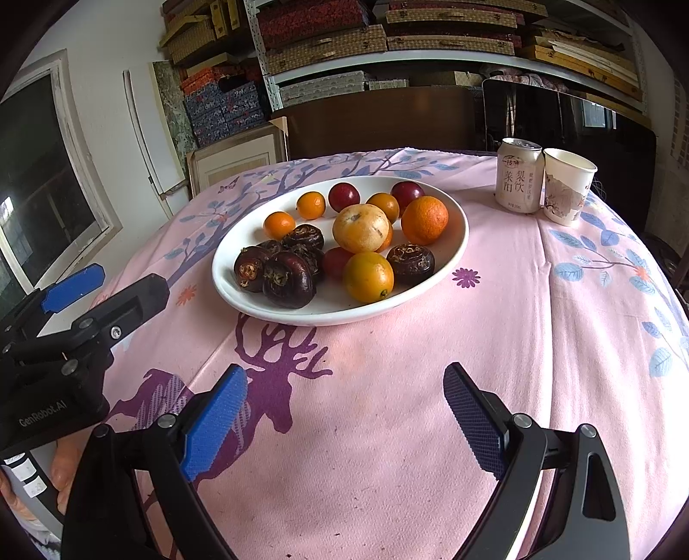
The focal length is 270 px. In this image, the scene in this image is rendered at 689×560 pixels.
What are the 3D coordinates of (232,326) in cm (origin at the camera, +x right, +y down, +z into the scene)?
(-10.4, 3.0, 22.6)

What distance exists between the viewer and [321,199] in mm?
314

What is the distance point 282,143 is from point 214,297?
1.06 metres

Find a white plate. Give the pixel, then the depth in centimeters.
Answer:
[456,241], 21.2 centimeters

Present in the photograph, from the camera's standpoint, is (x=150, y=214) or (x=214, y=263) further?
(x=150, y=214)

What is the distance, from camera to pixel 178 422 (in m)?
0.07

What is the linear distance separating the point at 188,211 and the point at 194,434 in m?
0.57

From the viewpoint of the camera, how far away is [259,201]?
1.404 feet

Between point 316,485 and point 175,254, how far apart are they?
0.39 metres

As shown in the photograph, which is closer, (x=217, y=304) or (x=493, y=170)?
(x=217, y=304)

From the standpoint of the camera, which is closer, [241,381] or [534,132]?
[241,381]

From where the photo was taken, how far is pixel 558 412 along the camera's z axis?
114 mm

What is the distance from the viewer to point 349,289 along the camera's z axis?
0.20 meters

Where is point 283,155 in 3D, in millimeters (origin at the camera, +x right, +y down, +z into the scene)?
(-287, -635, 1076)

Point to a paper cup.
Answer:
(566, 186)

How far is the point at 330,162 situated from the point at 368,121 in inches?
24.86

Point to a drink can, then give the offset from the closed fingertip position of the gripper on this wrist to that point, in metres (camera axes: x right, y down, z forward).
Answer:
(518,175), offset (0.206, -0.178, 0.118)

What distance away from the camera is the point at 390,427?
0.466ft

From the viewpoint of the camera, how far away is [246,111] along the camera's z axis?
108.6cm

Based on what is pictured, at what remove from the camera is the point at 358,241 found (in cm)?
19.4
